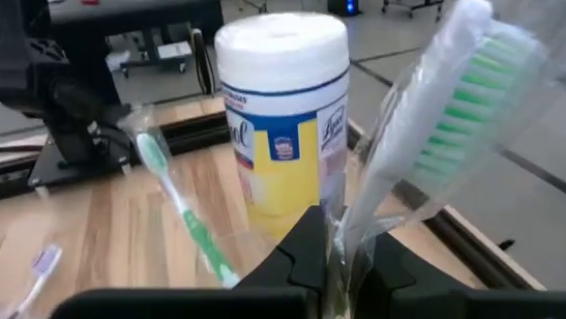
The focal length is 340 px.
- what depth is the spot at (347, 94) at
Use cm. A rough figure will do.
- ~28 centimetres
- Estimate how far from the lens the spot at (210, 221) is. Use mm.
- ~397 millimetres
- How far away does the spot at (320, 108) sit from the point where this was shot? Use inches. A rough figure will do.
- ~10 inches
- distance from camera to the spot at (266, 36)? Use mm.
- ~242 millimetres
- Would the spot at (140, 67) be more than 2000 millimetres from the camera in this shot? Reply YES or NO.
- YES
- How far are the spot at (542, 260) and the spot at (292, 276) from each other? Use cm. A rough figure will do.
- ~160 centimetres
